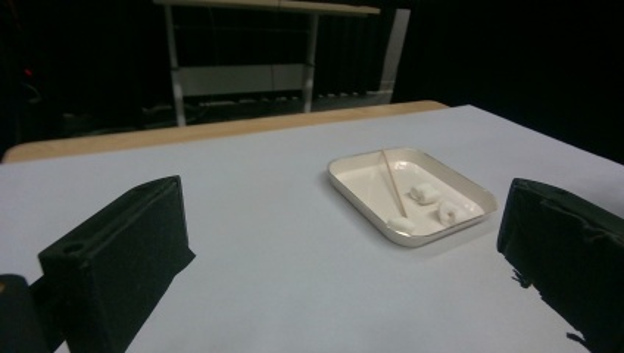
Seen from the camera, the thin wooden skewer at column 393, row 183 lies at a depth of 38.0 cm.
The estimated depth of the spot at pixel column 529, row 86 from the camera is 92.4 cm.
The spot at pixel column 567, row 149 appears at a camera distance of 54.3 cm.
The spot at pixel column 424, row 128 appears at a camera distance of 55.5 cm.
